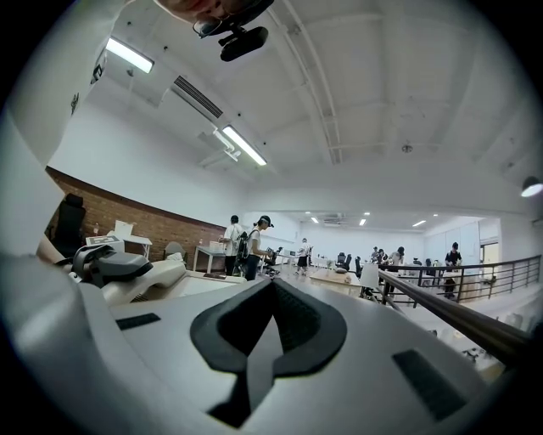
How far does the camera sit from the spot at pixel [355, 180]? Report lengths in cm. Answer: 270.7 centimetres.
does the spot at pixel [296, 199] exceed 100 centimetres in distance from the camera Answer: Yes.
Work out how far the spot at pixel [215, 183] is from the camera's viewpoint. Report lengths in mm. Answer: 3426 millimetres.
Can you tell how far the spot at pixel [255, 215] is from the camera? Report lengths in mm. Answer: 4859 millimetres.
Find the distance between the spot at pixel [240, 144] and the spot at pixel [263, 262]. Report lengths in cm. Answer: 435.0 centimetres.
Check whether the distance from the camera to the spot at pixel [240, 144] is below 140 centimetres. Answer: No.
